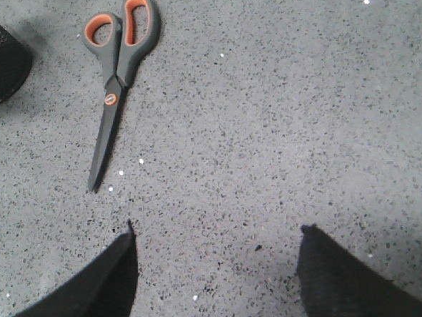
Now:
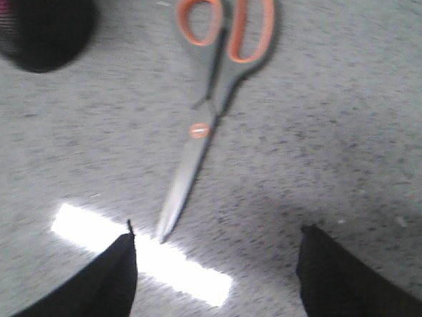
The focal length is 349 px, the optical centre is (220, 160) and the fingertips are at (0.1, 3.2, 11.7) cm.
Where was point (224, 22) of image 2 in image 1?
[119, 27]
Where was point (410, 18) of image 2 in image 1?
out of view
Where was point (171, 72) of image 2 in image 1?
[89, 73]
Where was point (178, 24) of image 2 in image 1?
[87, 39]
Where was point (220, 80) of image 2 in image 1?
[121, 61]
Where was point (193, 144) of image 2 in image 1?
[108, 110]
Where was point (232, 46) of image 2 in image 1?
[126, 38]
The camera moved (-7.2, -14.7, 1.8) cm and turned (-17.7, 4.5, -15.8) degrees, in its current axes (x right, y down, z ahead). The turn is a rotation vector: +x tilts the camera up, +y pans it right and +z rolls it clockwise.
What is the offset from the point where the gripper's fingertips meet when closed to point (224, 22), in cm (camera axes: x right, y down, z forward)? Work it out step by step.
In image 1: (119, 27)
Lens distortion: small
Without the rotation = (119, 27) rotated by (17.7, -4.5, 15.8) degrees = (131, -158)
Parallax in y = -158 − 22 = -180 px
Pixels from centre = -158 − 160 = -318 px
Depth = (focal length × move down − pixels from centre × move ahead) / parallax = (349 × (-14.7) − (-318) × 1.8) / (-180) = (-5130.3 − (-572.4)) / (-180) = -4557.9 / (-180) = 25.3 cm
Right of the camera = (x − centre x) × depth / focal length = (224 − 220) × 25.3 / 349 = 0.3 cm
Down from the camera = (y − centre y) × depth / focal length = (22 − 160) × 25.3 / 349 = -10.0 cm
From the fingertips = (right, down, depth) − fingertips = (0.3, -10.0, 25.3) − (0.1, 3.2, 11.7) = (0.2, -13.2, 13.6) cm
Between the fingers? no
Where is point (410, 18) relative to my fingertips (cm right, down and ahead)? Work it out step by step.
In image 1: out of view, so can't triangulate
Depth by eye ≈ 25.4 cm
Right of the camera ≈ 13.7 cm
Down from the camera ≈ -10.2 cm
From the fingertips = (right, down, depth) − fingertips = (13.7, -10.2, 25.4) − (0.1, 3.2, 11.7) = (13.6, -13.4, 13.7) cm
Between the fingers? no
